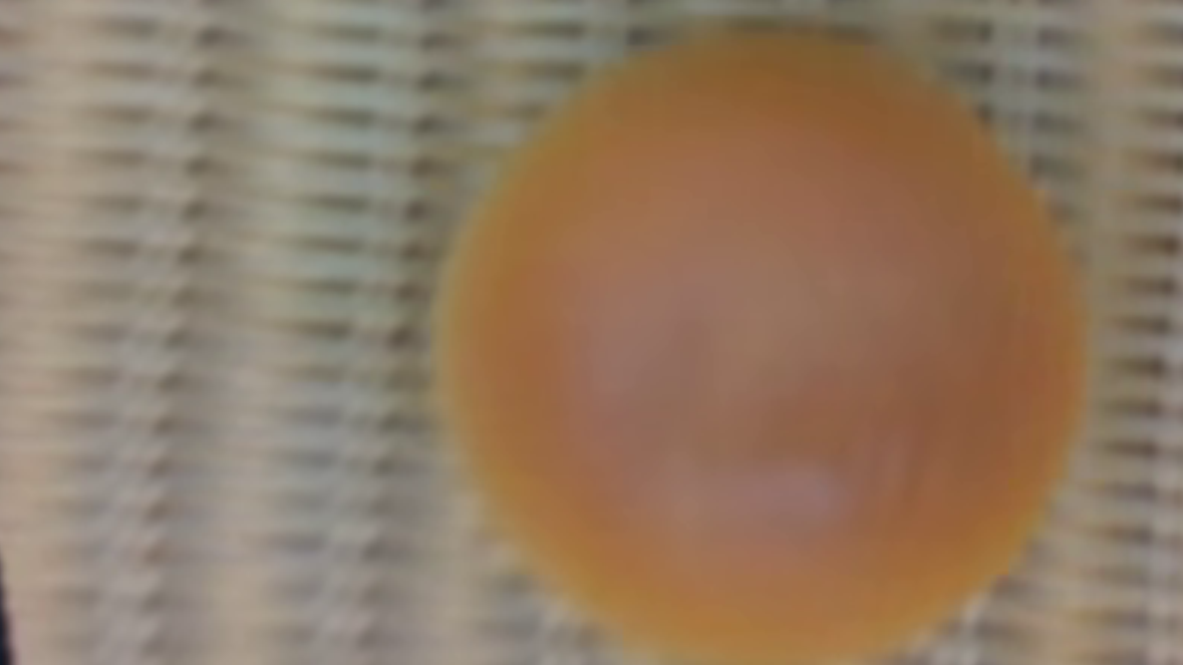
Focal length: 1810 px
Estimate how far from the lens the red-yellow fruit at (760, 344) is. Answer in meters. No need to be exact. ~0.17 m
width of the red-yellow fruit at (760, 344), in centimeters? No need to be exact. ~7 cm
